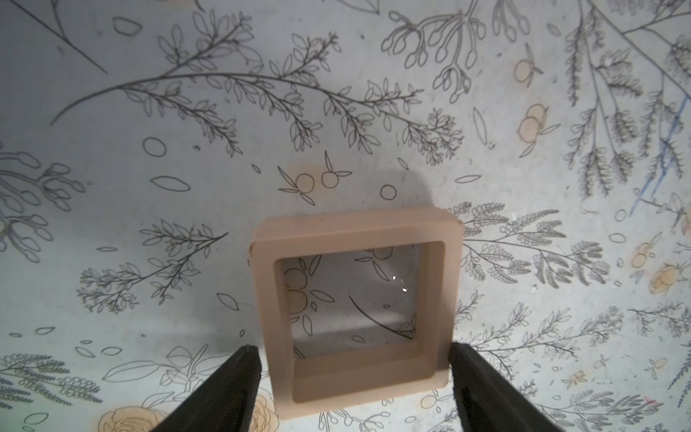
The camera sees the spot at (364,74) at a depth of 8.0 cm.
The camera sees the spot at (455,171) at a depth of 9.5 cm.
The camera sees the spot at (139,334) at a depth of 9.3 cm.
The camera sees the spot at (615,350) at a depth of 14.2 cm.
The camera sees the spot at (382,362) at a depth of 10.5 cm.
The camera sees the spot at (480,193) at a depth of 9.9 cm.
